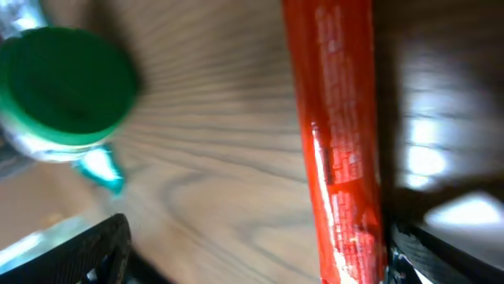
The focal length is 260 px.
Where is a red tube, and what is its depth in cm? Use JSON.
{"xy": [329, 26], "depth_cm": 6.6}
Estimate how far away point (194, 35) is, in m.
0.115
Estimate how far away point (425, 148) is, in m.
0.074
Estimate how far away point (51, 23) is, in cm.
21.8
